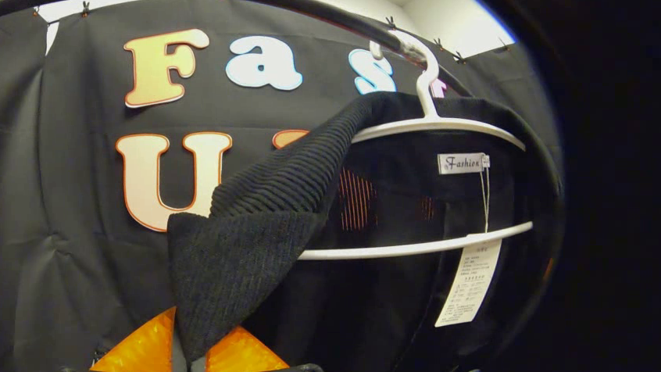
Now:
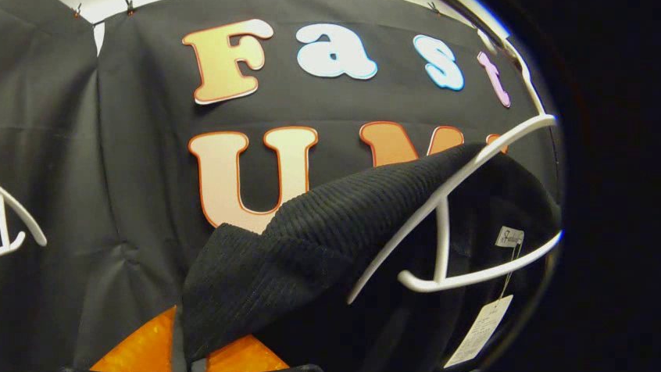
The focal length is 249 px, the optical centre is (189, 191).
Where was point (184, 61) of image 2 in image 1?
[122, 66]
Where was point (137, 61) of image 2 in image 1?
[80, 63]
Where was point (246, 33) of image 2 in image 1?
[183, 42]
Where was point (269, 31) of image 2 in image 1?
[206, 41]
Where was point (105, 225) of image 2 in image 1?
[37, 217]
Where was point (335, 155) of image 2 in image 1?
[248, 159]
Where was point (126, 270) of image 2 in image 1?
[57, 259]
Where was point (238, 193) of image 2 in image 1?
[158, 191]
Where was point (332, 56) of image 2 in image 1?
[259, 67]
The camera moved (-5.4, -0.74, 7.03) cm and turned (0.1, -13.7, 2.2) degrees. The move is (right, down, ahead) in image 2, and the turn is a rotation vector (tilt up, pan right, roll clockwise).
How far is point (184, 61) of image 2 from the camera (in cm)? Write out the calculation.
Match in image 1: (122, 66)
Lens distortion: too large to triangulate
Depth by eye ≈ 72.6 cm
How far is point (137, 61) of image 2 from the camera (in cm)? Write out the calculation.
Match in image 1: (80, 63)
Lens distortion: too large to triangulate
Depth by eye ≈ 80.4 cm
